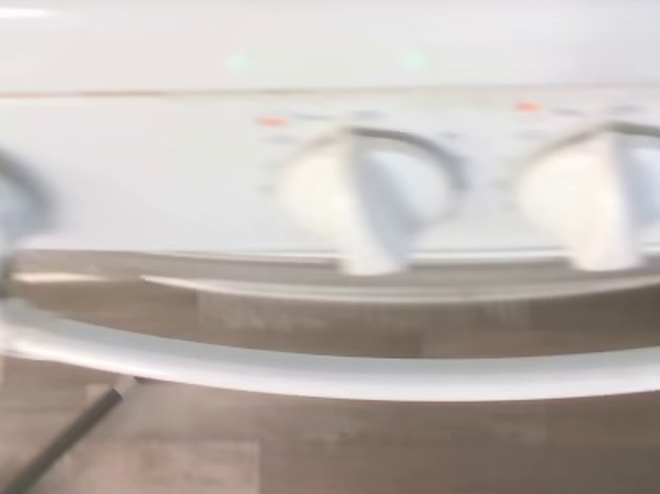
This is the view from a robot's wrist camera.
Give me the depth of the oven door handle at (397, 373). Give it in millimeters. No need to be exact.
That's 369 mm.

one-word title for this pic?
Stove

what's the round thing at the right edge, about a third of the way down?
a white control knob

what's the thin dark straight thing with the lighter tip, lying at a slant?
It looks like a dark rod or stick with a pale tip, but it's too blurry to say exactly what it is.

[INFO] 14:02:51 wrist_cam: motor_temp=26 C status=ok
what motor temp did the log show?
26 C

